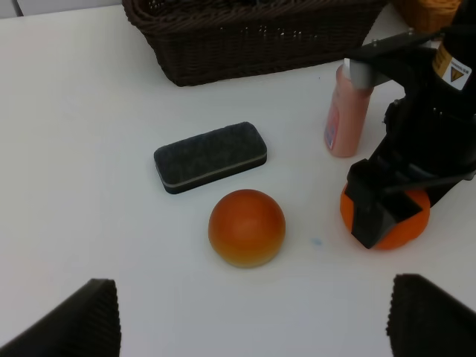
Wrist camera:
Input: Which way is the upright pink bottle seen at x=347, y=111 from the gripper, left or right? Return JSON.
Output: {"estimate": "right"}
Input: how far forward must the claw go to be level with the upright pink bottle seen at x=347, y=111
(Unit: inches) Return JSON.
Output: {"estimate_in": 12.4}
